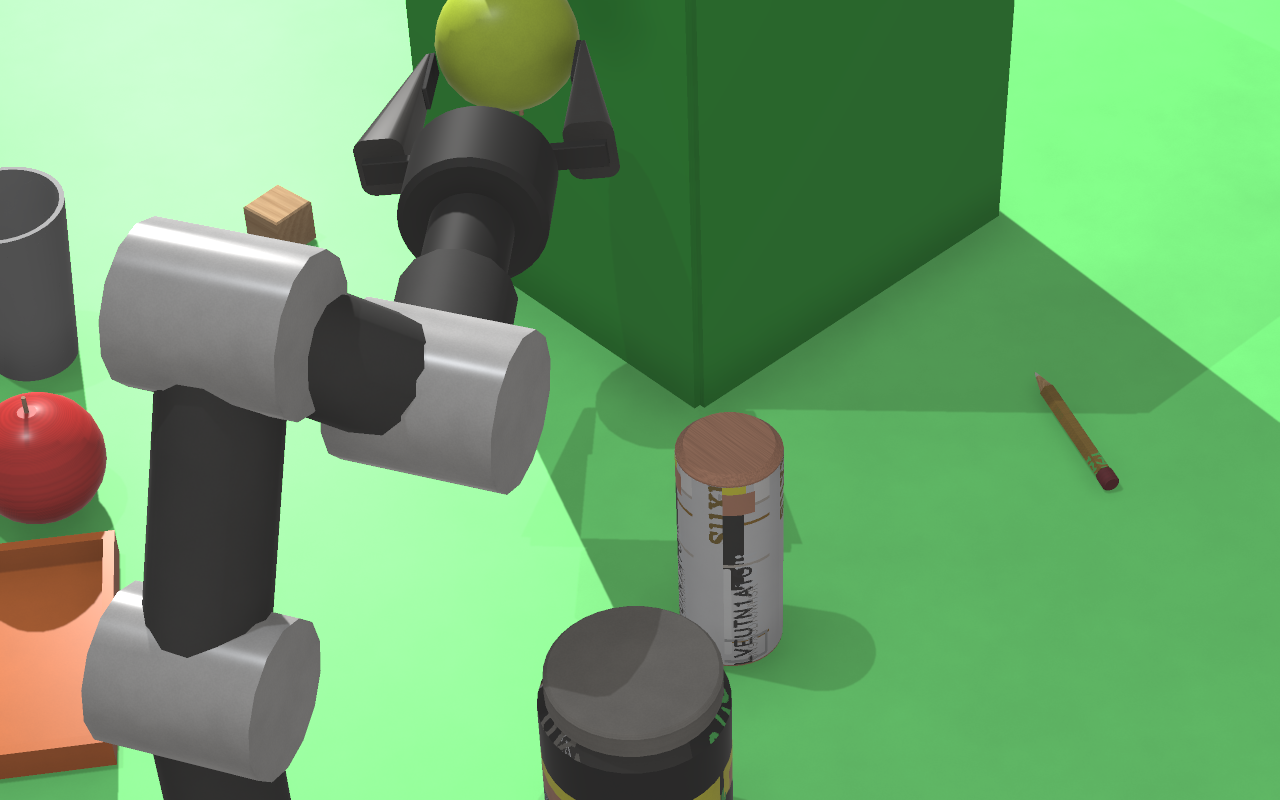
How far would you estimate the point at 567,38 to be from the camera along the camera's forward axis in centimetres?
132.9

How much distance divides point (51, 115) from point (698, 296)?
0.525 metres

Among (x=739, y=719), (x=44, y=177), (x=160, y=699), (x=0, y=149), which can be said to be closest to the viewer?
(x=160, y=699)

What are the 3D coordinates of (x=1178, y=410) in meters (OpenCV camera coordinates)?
(0.303, 0.006, 1.486)

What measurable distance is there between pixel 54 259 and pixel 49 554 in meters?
0.179

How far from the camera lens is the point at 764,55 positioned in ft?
4.529

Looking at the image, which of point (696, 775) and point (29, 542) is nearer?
point (696, 775)

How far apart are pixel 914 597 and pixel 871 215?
0.832 ft

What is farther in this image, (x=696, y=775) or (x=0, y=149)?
(x=0, y=149)

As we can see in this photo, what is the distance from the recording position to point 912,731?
1.314 meters

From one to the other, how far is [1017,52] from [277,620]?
0.827 m

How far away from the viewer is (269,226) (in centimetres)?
159.9

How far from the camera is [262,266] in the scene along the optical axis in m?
1.049

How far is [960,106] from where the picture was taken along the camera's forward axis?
1535 mm

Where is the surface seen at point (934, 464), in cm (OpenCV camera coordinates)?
(16.3, 3.6, 145.9)

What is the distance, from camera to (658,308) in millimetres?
1477

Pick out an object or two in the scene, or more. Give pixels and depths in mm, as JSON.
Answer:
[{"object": "can", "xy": [731, 532], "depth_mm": 1282}, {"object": "block", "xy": [281, 216], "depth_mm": 1598}]

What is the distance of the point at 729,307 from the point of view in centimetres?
146.9
